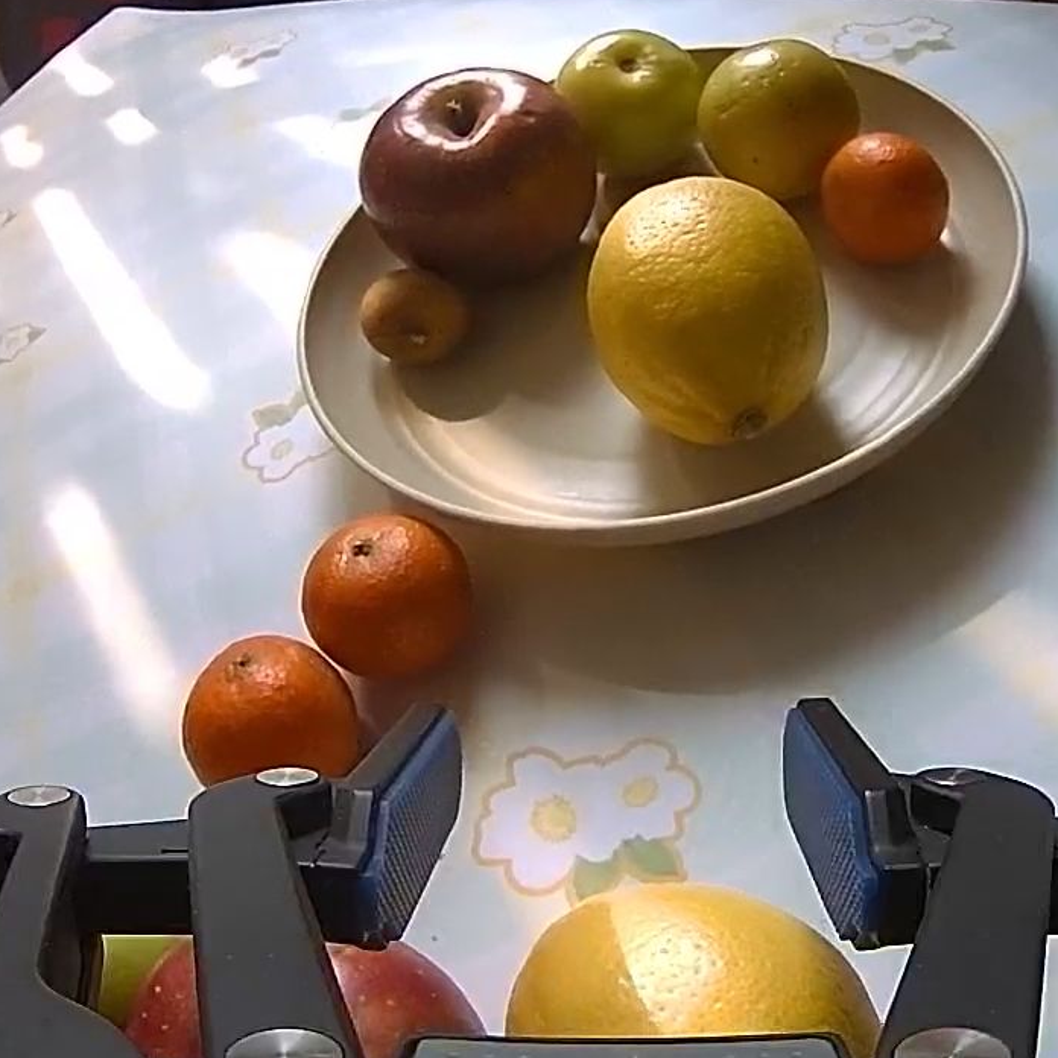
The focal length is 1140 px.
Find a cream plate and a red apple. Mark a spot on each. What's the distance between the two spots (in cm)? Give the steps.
Cream plate: at (517, 429), depth ≈ 29.6 cm
Red apple: at (475, 167), depth ≈ 29.4 cm
Gap across the image ≈ 7.0 cm
Depth gap = 29.6 - 29.4 = 0.2 cm
Distance = √(gap across the image² + depth gap²) = √(7.0² + 0.2²) = 7.0 cm
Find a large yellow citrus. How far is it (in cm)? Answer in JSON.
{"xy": [636, 956], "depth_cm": 15.3}
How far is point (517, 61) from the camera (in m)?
0.444
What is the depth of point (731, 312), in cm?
23.9
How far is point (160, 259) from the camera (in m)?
0.403
